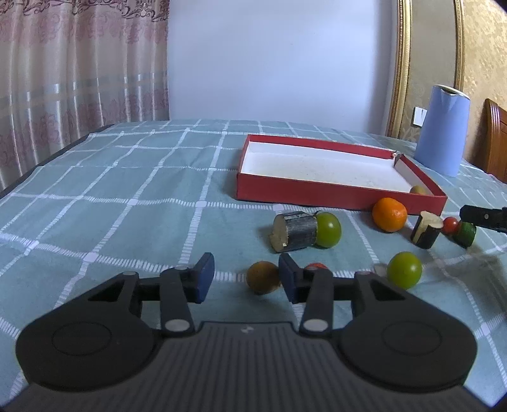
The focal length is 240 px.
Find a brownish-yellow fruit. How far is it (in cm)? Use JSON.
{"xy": [262, 277], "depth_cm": 16.1}
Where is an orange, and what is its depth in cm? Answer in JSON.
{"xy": [388, 215], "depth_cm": 23.2}
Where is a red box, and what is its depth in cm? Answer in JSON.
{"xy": [317, 191], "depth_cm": 26.6}
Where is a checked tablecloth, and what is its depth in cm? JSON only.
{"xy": [126, 189], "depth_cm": 29.1}
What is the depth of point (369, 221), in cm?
25.8
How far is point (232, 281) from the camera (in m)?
0.178
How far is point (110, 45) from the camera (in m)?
0.729
